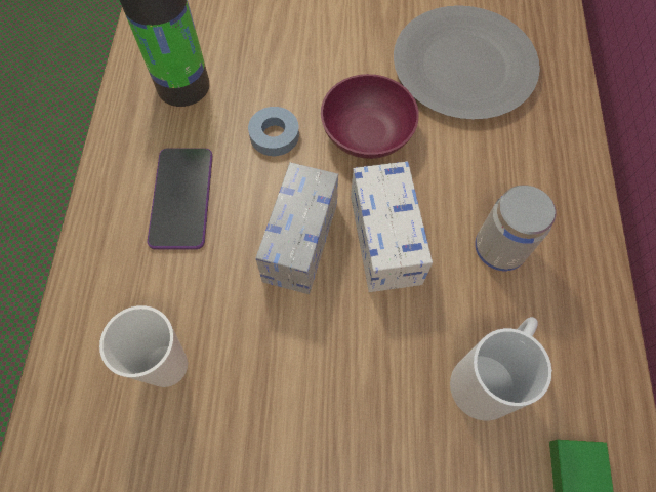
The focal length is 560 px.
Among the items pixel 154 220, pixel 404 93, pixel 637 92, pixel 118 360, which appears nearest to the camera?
pixel 118 360

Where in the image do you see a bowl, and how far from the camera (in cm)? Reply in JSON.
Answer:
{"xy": [369, 116], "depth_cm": 78.5}

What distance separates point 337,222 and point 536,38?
0.436 m

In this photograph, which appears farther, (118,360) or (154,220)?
(154,220)

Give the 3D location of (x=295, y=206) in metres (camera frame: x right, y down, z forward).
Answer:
(-0.037, -0.045, 0.645)

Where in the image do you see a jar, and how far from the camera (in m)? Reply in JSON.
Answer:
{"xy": [515, 228], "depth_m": 0.602}

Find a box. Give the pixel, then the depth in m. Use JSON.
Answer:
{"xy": [298, 228], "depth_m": 0.634}

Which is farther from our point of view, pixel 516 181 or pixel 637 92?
pixel 637 92

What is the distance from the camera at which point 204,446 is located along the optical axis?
0.610 metres

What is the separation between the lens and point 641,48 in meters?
0.948

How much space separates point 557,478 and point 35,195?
5.205 feet

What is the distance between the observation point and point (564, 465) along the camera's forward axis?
58.1 cm

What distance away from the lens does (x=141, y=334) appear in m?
0.605

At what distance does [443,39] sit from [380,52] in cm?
9.7

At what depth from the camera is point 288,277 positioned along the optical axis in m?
0.645

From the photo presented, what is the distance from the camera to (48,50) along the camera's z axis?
6.181 ft

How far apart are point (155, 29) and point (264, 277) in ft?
1.049

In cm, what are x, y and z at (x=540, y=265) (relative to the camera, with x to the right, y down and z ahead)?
(26.4, 2.5, 69.9)

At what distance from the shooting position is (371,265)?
62.8 cm

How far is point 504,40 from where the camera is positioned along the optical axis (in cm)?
83.6
